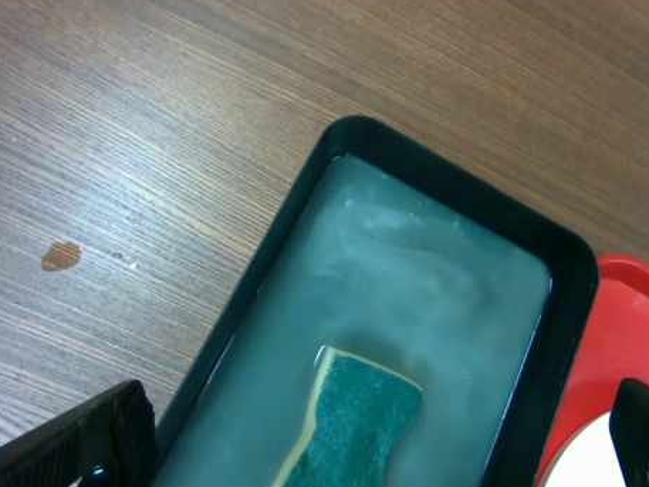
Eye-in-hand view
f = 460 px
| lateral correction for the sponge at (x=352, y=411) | 0.6in left. |
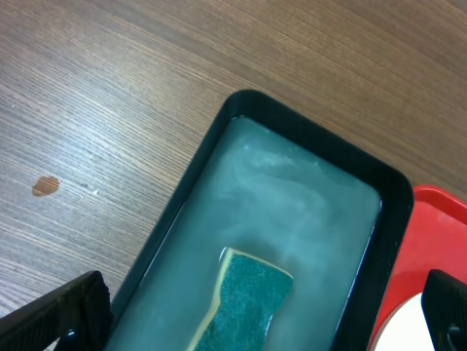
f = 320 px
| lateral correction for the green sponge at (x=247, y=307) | 0.5in left. |
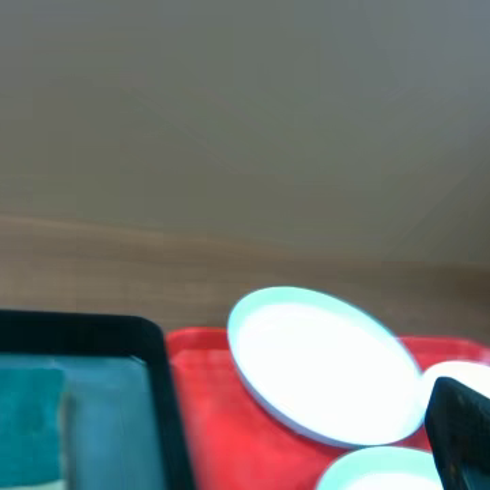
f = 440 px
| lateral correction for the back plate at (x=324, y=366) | 4.5in right. |
